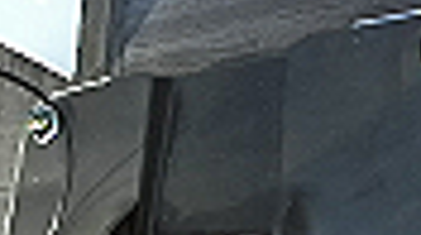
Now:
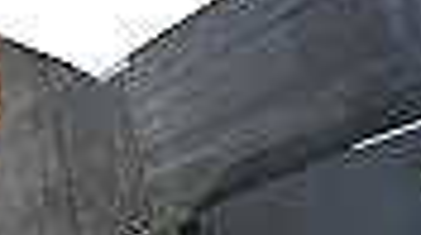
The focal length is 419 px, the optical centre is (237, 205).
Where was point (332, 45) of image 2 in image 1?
out of view
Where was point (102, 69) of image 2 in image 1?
out of view
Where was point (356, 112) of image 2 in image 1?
hidden
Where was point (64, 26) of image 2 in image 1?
out of view
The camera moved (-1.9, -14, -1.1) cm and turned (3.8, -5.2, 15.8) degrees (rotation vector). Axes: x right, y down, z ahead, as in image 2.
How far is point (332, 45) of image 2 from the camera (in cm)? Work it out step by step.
In image 1: out of view, so can't triangulate
Depth by eye ≈ 77.7 cm
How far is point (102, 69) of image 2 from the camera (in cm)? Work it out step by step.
In image 1: out of view, so can't triangulate
Depth by eye ≈ 106.9 cm
